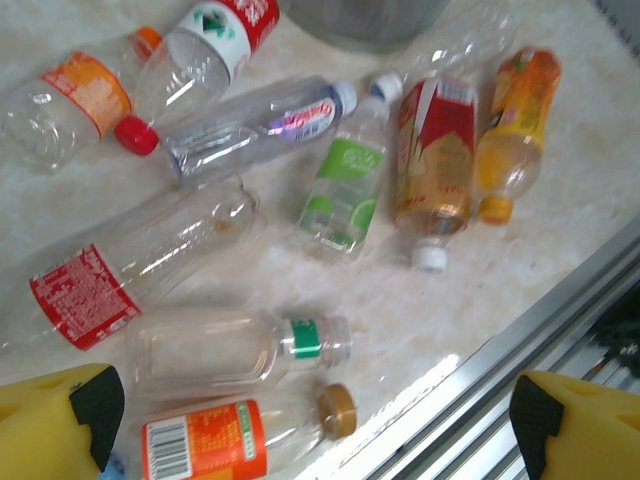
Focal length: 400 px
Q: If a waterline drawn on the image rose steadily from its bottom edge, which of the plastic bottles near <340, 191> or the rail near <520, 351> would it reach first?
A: the rail
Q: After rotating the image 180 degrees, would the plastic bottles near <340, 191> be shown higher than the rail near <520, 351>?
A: no
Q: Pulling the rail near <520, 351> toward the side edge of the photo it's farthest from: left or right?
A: left
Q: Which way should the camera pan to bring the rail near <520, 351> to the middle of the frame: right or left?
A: right
